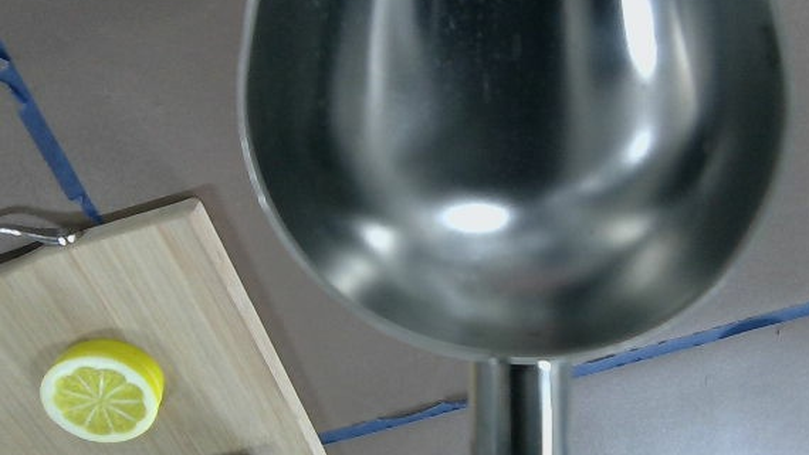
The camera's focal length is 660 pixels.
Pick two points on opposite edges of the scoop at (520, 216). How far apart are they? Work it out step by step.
Physical span ≈ 8.2 cm
Endpoints: (271, 216), (754, 216)
Span in the image = 754 − 271 = 483 px
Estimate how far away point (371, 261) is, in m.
0.10
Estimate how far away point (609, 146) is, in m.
0.12
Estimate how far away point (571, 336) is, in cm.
9.6
